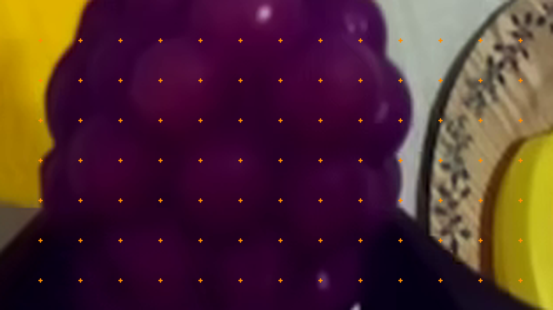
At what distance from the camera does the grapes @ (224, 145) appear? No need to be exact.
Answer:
10 cm.
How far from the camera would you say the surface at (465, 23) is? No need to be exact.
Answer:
42 cm.
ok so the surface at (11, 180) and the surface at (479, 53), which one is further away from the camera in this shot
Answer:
The surface at (479, 53).
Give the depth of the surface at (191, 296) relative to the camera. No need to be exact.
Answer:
11 cm.
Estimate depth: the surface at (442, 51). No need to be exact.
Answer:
41 cm.
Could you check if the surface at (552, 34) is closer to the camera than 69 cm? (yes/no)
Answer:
Yes.
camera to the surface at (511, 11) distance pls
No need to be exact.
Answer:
41 cm.
